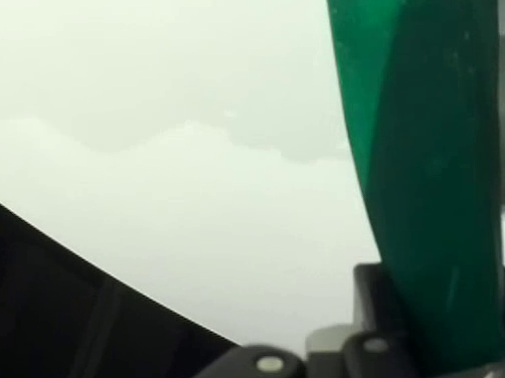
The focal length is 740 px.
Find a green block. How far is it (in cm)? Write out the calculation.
Position in the image: (422, 117)
Edges: (351, 145), (497, 124)
Apparent size = sqrt((497 - 351)^2 + (145 - 124)^2) = 148 px
Real size: about 2.9 cm
Depth = focal length * real size / apparent size = 740 * 2.9 / 148 = 14.5 cm
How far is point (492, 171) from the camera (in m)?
0.142
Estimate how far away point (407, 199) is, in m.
0.145
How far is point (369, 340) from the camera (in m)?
0.128
